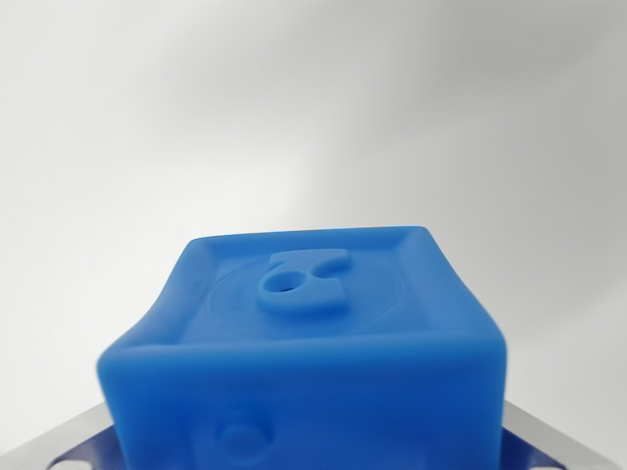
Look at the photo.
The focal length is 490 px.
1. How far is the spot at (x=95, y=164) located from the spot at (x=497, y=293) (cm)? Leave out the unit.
22.6
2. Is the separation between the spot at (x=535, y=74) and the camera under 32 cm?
Yes.
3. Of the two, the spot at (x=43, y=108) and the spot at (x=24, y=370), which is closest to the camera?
spot at (x=43, y=108)
